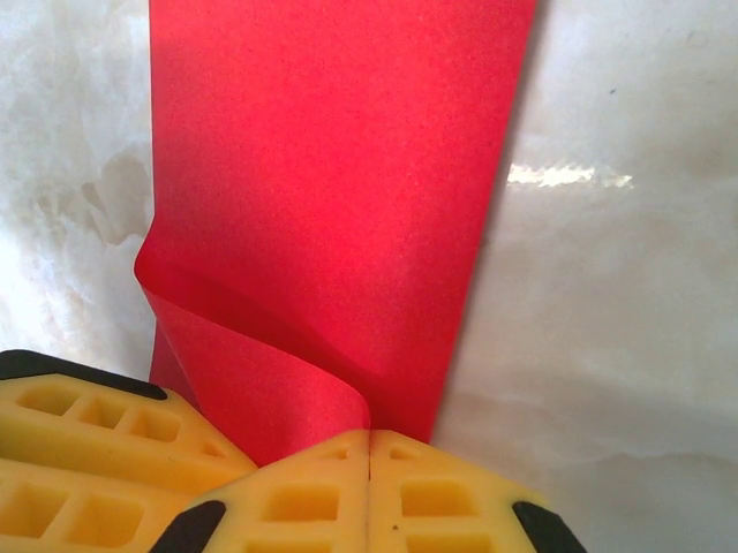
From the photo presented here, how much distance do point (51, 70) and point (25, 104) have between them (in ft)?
0.08

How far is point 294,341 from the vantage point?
10.5 cm

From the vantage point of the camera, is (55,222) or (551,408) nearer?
(551,408)

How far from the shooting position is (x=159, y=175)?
121mm

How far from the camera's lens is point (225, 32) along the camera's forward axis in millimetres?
96

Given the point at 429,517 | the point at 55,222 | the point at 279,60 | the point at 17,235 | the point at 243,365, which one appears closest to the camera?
the point at 429,517

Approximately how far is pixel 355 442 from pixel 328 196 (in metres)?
0.05

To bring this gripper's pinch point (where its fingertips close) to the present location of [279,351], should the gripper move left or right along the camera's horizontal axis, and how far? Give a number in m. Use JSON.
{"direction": "left", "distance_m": 0.022}

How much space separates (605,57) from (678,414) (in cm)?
5.3

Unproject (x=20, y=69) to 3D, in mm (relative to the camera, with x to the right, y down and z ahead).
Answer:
(-117, -71, 151)

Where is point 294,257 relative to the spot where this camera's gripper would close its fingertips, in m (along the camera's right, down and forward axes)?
(-0.017, -0.041, 0.006)

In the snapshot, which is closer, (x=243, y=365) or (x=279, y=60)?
(x=279, y=60)

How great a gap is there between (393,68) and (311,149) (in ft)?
0.07

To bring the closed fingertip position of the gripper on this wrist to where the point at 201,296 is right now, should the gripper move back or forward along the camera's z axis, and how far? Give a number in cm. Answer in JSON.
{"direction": "forward", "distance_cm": 2.7}

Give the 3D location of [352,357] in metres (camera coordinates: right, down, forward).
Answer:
(-0.004, 0.016, 0.096)

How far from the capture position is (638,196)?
0.06m

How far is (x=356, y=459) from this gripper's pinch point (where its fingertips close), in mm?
18

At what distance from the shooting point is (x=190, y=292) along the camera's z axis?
0.12 meters

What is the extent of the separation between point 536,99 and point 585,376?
0.04 meters

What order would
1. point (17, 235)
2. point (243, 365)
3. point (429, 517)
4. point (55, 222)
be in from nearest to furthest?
point (429, 517) → point (243, 365) → point (55, 222) → point (17, 235)

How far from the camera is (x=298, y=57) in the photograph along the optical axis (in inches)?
3.42

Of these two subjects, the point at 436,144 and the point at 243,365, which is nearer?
the point at 436,144

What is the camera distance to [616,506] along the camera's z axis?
0.07 meters

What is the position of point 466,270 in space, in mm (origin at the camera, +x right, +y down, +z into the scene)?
(17, -2, 79)

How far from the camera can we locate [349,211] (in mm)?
89

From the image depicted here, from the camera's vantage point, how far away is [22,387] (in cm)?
9.9

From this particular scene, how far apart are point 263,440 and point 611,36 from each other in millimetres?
104
